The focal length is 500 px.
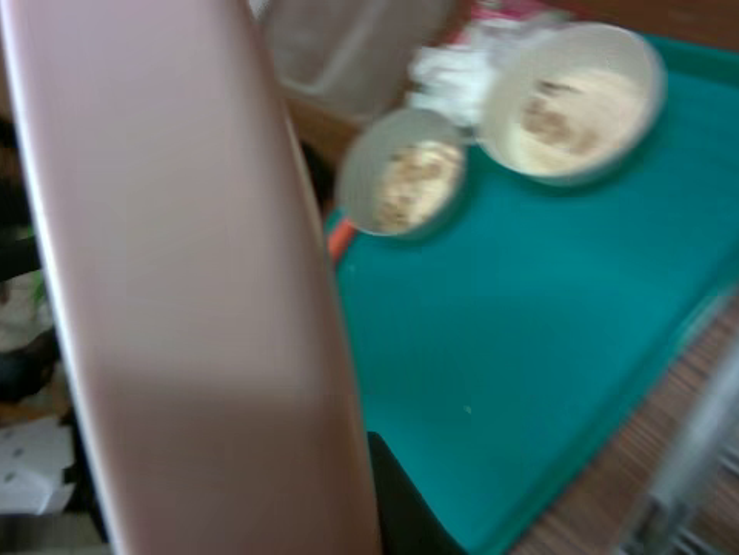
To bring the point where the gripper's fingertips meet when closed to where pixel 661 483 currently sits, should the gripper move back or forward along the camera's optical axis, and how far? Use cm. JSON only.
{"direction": "forward", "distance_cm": 14.3}

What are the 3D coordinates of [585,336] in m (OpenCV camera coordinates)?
(0.149, 0.041, 0.363)

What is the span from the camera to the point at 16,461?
341 millimetres

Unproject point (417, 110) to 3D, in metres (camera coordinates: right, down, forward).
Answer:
(0.042, -0.147, 0.446)

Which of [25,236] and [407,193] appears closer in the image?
[25,236]

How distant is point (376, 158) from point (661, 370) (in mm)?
282

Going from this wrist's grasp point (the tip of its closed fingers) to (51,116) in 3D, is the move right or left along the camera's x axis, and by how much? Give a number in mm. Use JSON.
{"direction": "left", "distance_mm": 24}

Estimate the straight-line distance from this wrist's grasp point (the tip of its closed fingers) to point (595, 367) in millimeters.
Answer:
308

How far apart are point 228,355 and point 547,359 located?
13.91 inches

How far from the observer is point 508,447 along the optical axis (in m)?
0.370

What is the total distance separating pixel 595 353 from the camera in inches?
14.07

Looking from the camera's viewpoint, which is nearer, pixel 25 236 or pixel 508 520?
pixel 25 236

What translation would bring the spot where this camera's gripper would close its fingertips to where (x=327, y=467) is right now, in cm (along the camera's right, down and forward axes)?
(0.5, -1.4, -4.0)

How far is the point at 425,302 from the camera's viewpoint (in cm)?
43.7

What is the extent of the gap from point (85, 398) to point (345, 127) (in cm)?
53.5

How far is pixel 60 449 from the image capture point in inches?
14.24

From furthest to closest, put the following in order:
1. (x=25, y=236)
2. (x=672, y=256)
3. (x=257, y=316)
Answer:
(x=672, y=256), (x=25, y=236), (x=257, y=316)

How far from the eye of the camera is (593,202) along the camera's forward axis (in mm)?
386

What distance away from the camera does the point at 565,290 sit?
1.244 feet

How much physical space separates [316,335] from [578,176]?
354 mm

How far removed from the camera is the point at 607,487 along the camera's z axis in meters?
0.333

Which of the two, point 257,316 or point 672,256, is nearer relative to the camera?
point 257,316

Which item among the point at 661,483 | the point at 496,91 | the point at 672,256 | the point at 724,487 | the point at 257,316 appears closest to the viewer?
the point at 257,316

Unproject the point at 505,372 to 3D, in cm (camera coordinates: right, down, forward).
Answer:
(10.0, 7.1, 38.5)

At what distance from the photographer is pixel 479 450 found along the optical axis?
379 millimetres

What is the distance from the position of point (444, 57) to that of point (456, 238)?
15.4 centimetres

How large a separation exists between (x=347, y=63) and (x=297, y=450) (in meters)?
0.443
